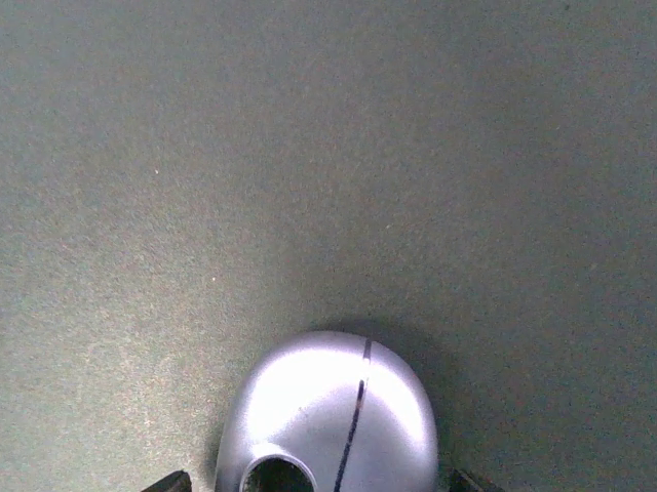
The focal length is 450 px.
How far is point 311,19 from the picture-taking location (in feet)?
0.411

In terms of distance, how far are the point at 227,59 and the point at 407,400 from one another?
10.3 cm

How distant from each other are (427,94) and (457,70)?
0.010m

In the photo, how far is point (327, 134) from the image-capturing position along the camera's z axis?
12.2cm

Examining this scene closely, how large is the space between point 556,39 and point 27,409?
0.584 feet

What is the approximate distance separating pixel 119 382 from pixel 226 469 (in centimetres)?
4.0

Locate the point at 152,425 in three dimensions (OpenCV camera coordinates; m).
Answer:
(-0.048, 0.049, 0.118)

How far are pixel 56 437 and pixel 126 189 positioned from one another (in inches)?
2.84

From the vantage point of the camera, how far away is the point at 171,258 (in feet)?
0.400

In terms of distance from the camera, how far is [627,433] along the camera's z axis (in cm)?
11.2

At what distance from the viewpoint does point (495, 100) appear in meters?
0.120

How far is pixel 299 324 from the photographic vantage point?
118mm

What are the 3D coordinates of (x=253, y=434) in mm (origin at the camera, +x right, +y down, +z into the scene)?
(-17, 43, 101)

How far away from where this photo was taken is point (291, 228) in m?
0.121

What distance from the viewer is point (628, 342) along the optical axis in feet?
0.372

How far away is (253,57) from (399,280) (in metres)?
0.075

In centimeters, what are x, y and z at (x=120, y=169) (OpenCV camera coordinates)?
(-6.0, -2.2, 12.5)

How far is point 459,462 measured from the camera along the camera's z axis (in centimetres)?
11.3
